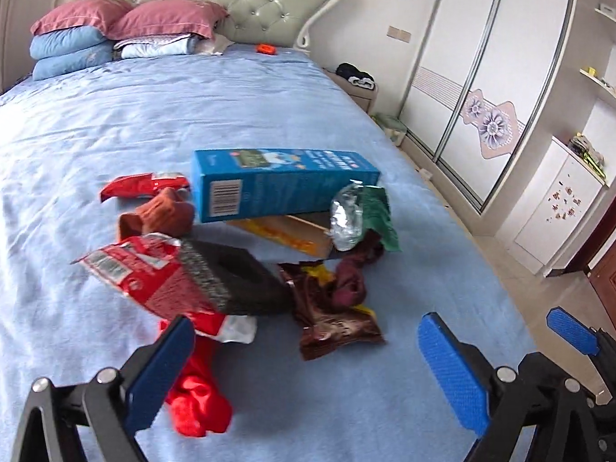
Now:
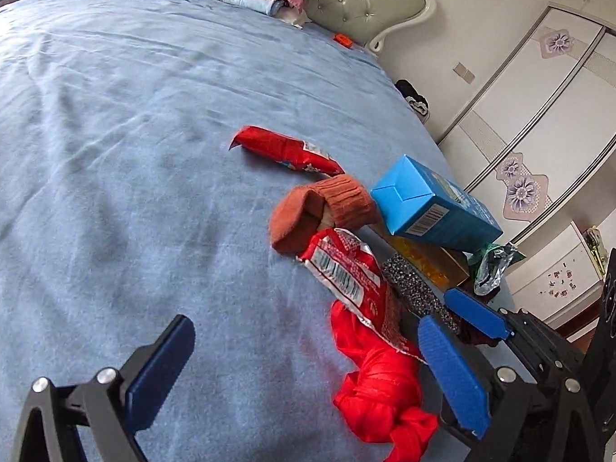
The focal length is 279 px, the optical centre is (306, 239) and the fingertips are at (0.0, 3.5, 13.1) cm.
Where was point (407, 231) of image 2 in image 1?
[212, 215]
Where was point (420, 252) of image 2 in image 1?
[275, 227]
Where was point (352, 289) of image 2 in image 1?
[115, 272]
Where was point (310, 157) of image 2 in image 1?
[159, 183]
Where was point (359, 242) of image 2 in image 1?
[166, 239]
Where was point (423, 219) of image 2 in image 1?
[217, 199]
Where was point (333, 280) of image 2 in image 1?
[98, 269]
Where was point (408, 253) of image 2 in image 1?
[264, 233]
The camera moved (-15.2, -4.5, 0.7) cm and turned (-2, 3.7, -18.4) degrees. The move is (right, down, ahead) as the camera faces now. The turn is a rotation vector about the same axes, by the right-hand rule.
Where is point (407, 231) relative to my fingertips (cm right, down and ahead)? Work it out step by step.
Same point in image 1: (212, 215)
Lens distortion: small
With the camera's turn undone = (212, 215) rotated by (2, -3.7, 18.4) degrees = (206, 172)
Parallax in x = 206 - 407 = -201 px
Pixels from centre = 206 - 306 = -100 px
Depth = (focal length · move right - pixels from centre · move ahead) / parallax = (279 · (-15.2) - (-100) · 0.7) / (-201) = (-4240.8 - (-70)) / (-201) = -4170.8 / (-201) = 20.8 cm
Right of the camera ≈ 7.9 cm
Down from the camera ≈ -0.7 cm
Offset = (right, down, depth) - fingertips = (7.9, -0.7, 20.8) - (0.0, 3.5, 13.1) = (7.9, -4.2, 7.7) cm
Is that point where the fingertips would close? no
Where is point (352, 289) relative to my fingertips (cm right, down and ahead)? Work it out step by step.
Same point in image 1: (115, 272)
Lens distortion: too large to triangulate
Depth ≈ 12.9 cm
Right of the camera = (x - centre x) · depth / focal length = (352 - 306) · 12.9 / 279 = 2.1 cm
Down from the camera = (y - centre y) · depth / focal length = (289 - 239) · 12.9 / 279 = 2.3 cm
Offset = (right, down, depth) - fingertips = (2.1, 2.3, 12.9) - (0.0, 3.5, 13.1) = (2.1, -1.2, -0.2) cm
Is that point where the fingertips would close? maybe
